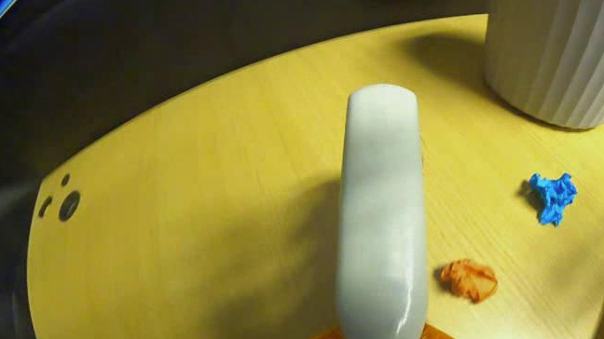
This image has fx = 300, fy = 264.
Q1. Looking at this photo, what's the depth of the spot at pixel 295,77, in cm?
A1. 32.1

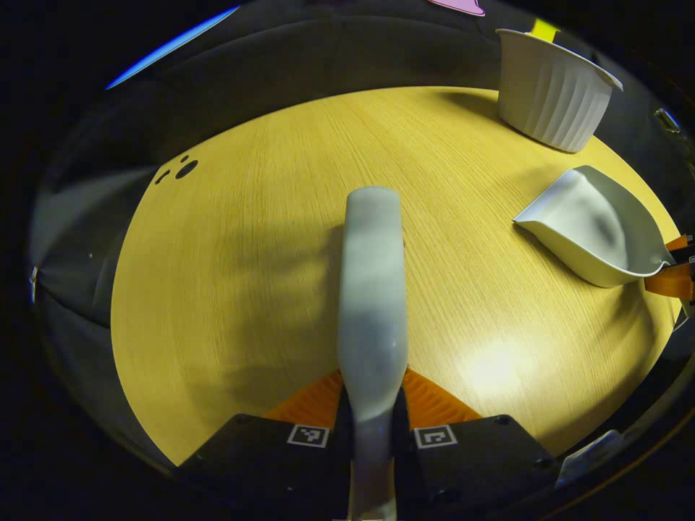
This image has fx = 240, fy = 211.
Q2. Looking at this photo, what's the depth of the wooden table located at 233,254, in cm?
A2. 20.0

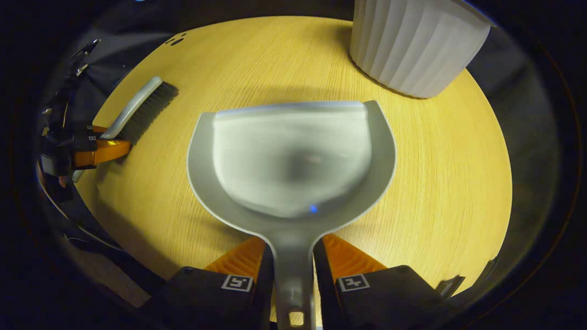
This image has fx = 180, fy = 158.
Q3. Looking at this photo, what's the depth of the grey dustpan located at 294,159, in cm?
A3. 18.2

